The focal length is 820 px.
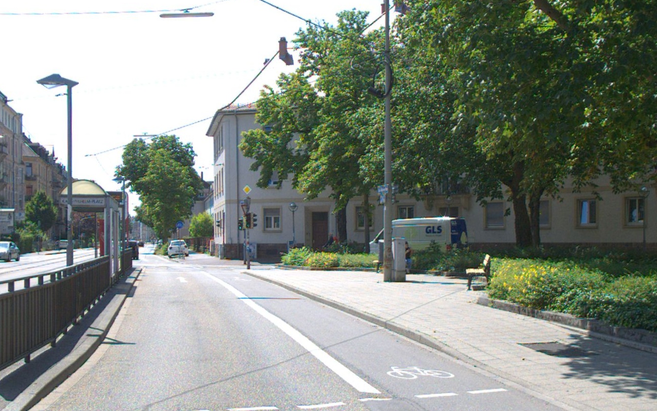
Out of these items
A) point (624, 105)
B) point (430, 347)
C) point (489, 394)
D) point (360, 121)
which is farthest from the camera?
point (360, 121)

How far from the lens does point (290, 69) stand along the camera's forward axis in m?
62.6

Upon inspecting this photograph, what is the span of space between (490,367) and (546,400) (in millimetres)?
1988

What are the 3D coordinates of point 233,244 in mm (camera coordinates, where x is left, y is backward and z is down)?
(6940, -59366, 2694)

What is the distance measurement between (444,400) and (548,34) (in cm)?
638

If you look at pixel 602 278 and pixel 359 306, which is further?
pixel 359 306

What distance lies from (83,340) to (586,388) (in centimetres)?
664

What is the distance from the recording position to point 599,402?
8.42 meters

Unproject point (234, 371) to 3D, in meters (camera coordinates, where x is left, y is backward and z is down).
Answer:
(1.14, -9.85, 1.91)

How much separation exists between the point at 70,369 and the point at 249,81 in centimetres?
5387

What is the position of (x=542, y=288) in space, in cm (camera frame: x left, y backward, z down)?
(-387, -1507, 143)

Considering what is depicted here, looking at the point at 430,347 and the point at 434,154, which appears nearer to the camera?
the point at 430,347

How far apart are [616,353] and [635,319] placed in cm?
121

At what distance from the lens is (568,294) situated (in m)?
14.6

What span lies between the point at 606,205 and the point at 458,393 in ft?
136

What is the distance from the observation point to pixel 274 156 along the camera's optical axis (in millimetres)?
52996

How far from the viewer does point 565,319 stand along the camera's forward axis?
45.6ft

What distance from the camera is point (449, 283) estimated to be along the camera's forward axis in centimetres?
2392

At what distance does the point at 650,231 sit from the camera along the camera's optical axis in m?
45.4

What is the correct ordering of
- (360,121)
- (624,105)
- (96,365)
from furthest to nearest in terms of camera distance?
1. (360,121)
2. (624,105)
3. (96,365)

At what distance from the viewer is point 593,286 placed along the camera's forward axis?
52.3 ft

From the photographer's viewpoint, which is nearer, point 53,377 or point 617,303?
point 53,377

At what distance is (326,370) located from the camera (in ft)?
33.2
